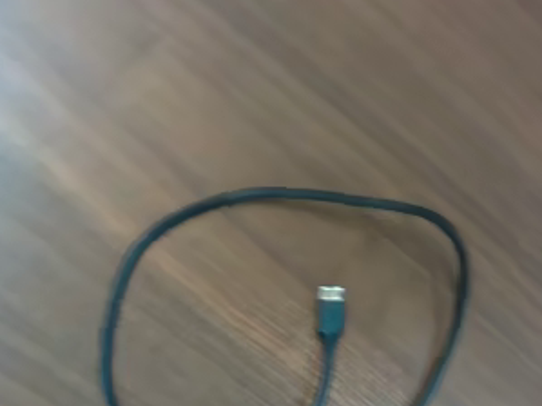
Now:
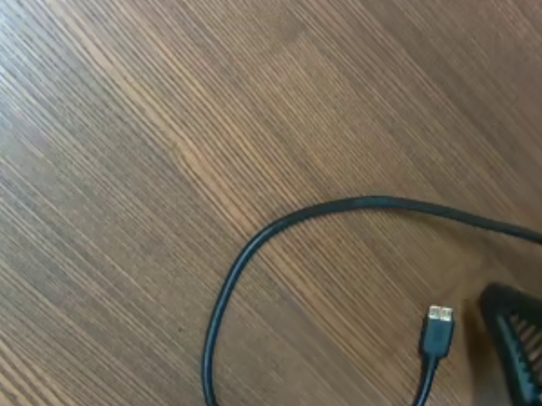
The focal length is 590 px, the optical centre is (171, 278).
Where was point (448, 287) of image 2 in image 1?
[335, 266]
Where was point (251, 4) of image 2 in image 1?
[102, 22]
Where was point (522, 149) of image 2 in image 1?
[387, 127]
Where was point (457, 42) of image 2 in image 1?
[308, 35]
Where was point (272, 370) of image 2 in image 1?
[174, 372]
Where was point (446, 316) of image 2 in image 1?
[337, 295]
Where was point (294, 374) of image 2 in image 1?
[197, 373]
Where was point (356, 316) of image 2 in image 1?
[250, 307]
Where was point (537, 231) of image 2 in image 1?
[414, 202]
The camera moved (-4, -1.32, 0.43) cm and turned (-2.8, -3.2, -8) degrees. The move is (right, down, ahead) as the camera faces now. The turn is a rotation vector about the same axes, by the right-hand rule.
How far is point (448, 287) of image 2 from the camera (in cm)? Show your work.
In image 1: (335, 266)
Lens distortion: small
With the camera's turn undone = (335, 266) rotated by (2.8, 3.2, 8) degrees = (373, 262)
Disparity in x = 373 - 448 = -75 px
Pixels from centre = 373 - 171 = 202 px
Depth = (focal length * move right - pixels from centre * move ahead) / disparity = (590 * (-4) - 202 * 0.43) / (-75) = (-2360 - 86.86) / (-75) = -2446.86 / (-75) = 32.6 cm
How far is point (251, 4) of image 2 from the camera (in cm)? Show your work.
In image 1: (102, 22)
Lens distortion: small
With the camera's turn undone = (102, 22) rotated by (2.8, 3.2, 8) degrees = (173, -17)
Disparity in x = 173 - 251 = -78 px
Pixels from centre = 173 - 171 = 2 px
Depth = (focal length * move right - pixels from centre * move ahead) / disparity = (590 * (-4) - 2 * 0.43) / (-78) = (-2360 - 0.86) / (-78) = -2360.86 / (-78) = 30.3 cm
